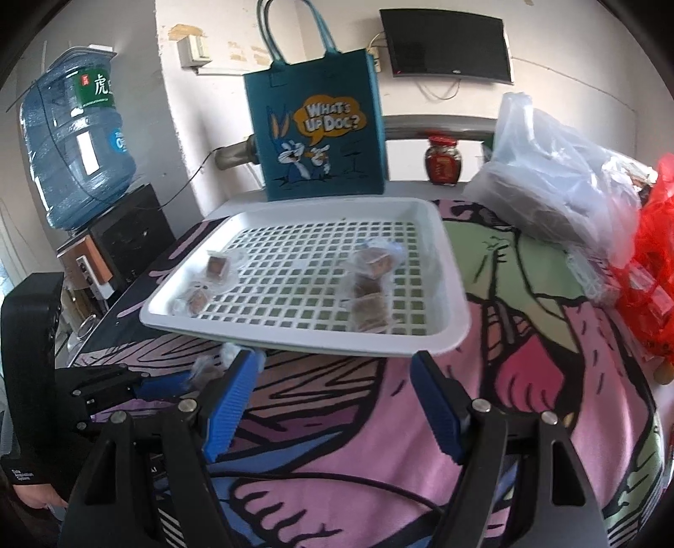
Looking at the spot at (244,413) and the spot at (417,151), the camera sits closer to the spot at (244,413).
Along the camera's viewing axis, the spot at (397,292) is 9.0in out.
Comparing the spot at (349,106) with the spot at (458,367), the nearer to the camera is the spot at (458,367).
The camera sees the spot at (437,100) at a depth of 44.6in.
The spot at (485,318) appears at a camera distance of 7.8in.
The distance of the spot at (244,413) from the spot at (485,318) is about 8.3in.
